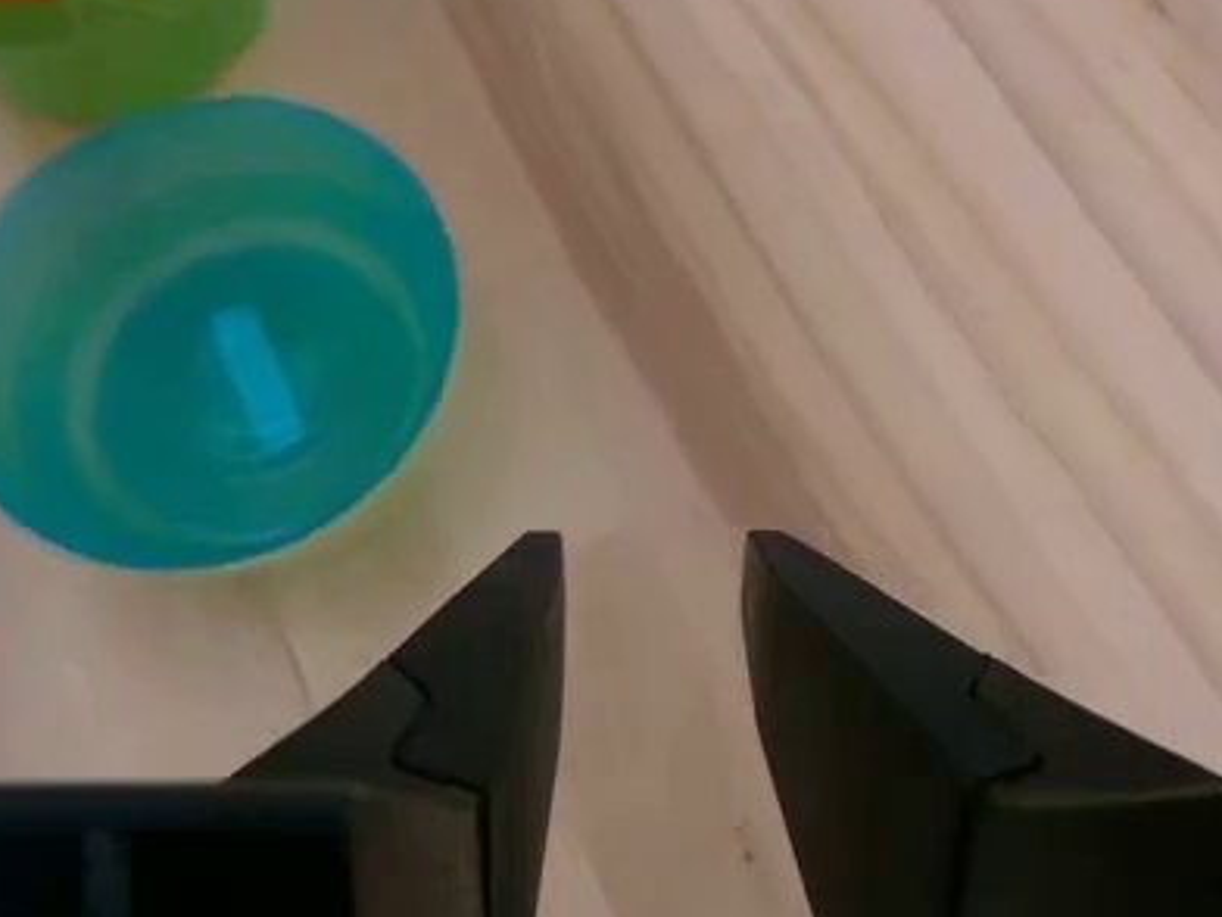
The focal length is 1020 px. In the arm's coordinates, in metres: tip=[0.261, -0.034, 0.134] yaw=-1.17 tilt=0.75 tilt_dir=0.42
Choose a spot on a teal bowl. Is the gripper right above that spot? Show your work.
Teal bowl: at (201, 313)
Spot straight below the gripper: (626, 704)
Offset right in the picture: about -0.115 m
Offset up in the picture: about 0.101 m
Picture right, in the arm's axes = (cos(yaw), sin(yaw)) = (cos(-1.17), sin(-1.17)) = (0.390, -0.921)
Picture up, in the arm's axes = (-sin(yaw), cos(yaw)) = (0.921, 0.390)
Move = offset right * picture right + offset up * picture up = -0.115 * (0.390, -0.921) + 0.101 * (0.921, 0.390) = (0.048, 0.145) m
Target = tip + move = (0.261, -0.034) + (0.048, 0.145) = (0.309, 0.111) m
Length of the move = sqrt(0.048^2 + 0.145^2) = 0.153 m
Lined up (within 0.02 m)? 0.153 >= 0.02, so no
